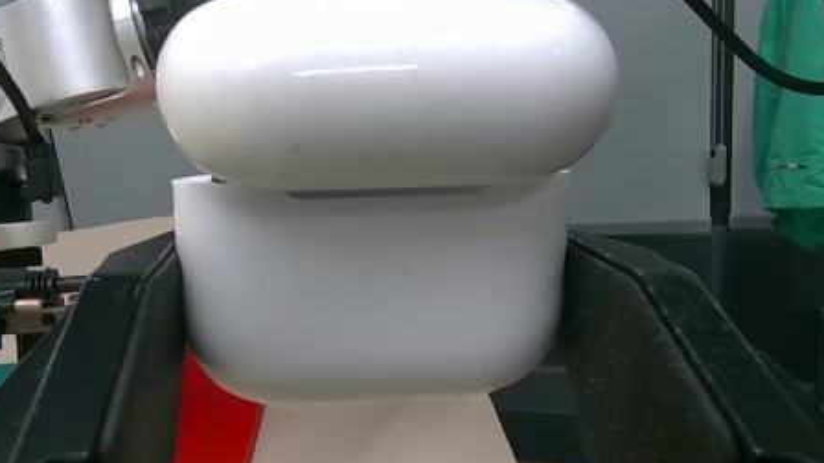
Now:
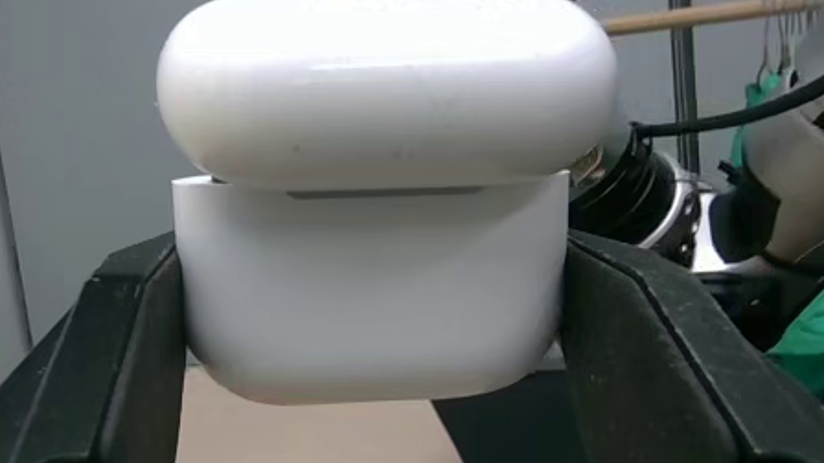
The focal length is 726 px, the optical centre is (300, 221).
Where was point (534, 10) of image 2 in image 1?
on the gripper
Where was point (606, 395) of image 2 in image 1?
on the gripper
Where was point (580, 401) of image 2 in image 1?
on the gripper
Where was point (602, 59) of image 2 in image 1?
on the gripper
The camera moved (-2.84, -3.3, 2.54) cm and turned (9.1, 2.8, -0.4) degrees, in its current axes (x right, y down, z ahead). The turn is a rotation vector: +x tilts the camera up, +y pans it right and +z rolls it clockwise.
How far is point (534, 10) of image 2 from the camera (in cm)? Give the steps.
Same point in image 1: it moves with the camera, so can't triangulate
Depth ~ 7.5 cm
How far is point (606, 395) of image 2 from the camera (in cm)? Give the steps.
Same point in image 1: it moves with the camera, so can't triangulate
Depth ~ 7.8 cm
